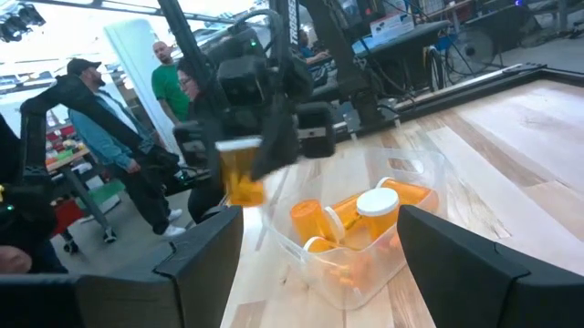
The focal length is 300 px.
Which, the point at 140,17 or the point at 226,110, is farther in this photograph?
the point at 140,17

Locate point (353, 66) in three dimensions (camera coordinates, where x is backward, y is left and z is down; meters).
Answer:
(-0.638, -0.128, -0.216)

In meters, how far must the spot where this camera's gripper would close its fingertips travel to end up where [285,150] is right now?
0.206

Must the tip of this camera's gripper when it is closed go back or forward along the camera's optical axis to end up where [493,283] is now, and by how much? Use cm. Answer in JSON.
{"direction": "back", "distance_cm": 4.7}

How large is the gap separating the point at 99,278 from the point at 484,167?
48.5cm

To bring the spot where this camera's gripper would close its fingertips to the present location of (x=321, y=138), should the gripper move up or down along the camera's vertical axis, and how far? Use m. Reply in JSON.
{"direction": "up", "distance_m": 0.050}

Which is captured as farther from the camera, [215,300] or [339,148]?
[339,148]

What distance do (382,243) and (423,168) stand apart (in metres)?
0.241

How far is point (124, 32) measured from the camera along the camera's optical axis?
11.314 feet

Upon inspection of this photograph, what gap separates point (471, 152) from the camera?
0.471 meters

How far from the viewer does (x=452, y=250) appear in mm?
75

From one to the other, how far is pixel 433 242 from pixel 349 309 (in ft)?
0.795

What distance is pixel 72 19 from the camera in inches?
135.26

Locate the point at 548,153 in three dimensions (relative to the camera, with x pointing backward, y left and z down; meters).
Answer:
(-0.396, -0.344, -0.018)

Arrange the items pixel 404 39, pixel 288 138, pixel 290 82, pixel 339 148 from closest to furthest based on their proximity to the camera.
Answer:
pixel 288 138
pixel 290 82
pixel 339 148
pixel 404 39

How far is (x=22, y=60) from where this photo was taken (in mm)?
3419

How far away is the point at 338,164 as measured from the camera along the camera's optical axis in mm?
630

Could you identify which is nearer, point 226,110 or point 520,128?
point 226,110

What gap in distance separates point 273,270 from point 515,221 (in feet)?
0.936

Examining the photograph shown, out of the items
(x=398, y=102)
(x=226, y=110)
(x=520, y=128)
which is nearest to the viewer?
(x=226, y=110)

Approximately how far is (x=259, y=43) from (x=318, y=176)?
1.065 ft

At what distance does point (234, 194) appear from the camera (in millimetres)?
289

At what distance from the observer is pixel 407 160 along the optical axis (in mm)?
530

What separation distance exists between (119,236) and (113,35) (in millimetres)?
2281

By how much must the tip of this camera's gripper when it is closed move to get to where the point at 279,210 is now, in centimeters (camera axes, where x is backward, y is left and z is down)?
(-43.5, 3.7, 6.0)

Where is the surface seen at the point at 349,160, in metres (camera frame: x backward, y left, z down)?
(-0.624, -0.117, -0.013)

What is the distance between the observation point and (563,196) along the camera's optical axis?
32.0 cm
